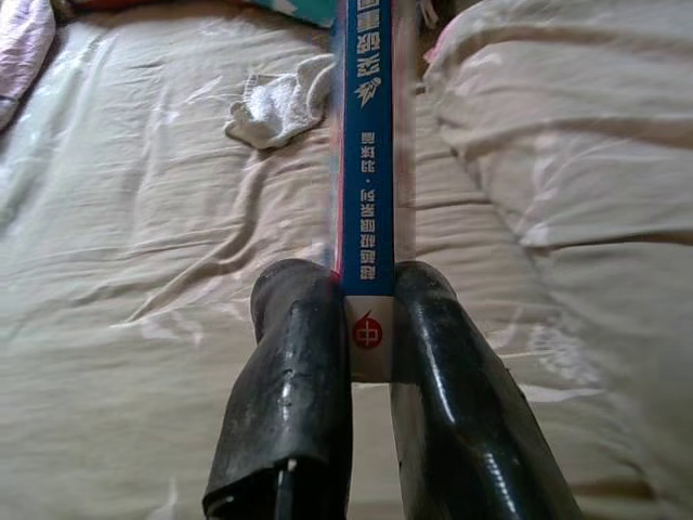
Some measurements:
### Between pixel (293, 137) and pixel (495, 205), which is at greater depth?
pixel (293, 137)

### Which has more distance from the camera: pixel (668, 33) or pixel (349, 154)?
pixel (668, 33)

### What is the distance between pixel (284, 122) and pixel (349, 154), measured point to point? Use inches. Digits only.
21.0

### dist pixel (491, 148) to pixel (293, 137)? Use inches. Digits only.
10.9

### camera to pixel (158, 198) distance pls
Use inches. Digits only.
22.1

